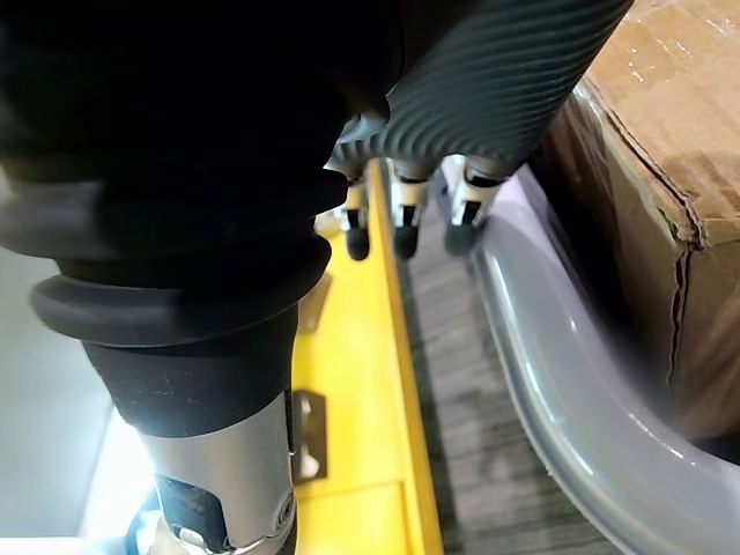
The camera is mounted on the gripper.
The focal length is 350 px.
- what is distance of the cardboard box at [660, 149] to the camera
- 10.8 centimeters
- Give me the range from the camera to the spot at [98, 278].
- 5.1 centimeters
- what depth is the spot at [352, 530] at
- 44.0 centimeters
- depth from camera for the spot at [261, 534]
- 8.1 centimeters
